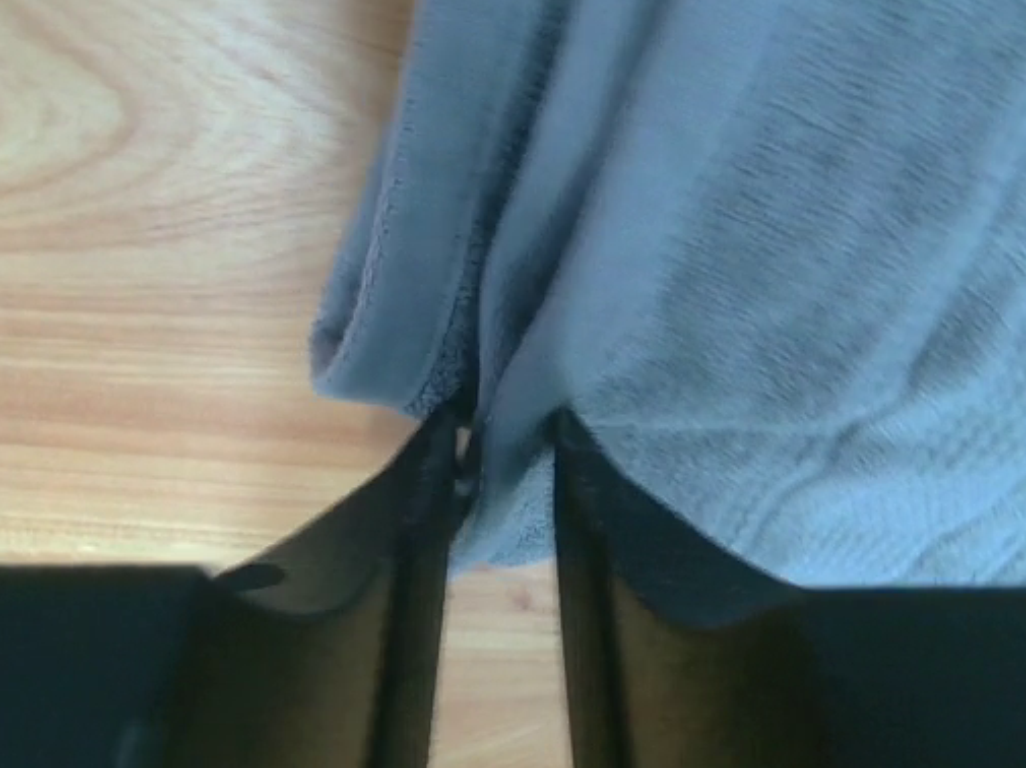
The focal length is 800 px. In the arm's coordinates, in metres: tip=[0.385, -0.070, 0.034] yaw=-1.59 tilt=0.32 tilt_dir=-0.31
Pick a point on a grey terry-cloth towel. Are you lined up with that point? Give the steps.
Grey terry-cloth towel: at (760, 175)
Where the gripper would land: (502, 426)
Offset right in the image ≈ 0.048 m
Offset up in the image ≈ 0.044 m
Image right, in the arm's axes = (cos(yaw), sin(yaw)) = (cos(-1.59), sin(-1.59)) = (-0.019, -1.000)
Image up, in the arm's axes = (-sin(yaw), cos(yaw)) = (1.000, -0.019)
Move = offset right · image right + offset up · image up = 0.048 · (-0.019, -1.000) + 0.044 · (1.000, -0.019) = (0.043, -0.049) m
New position = tip + move = (0.385, -0.070) + (0.043, -0.049) = (0.428, -0.119) m
Distance to move = √(0.043² + (-0.049)²) = 0.065 m
Lined up (within 0.02 m)? 0.065 ≥ 0.02, so no
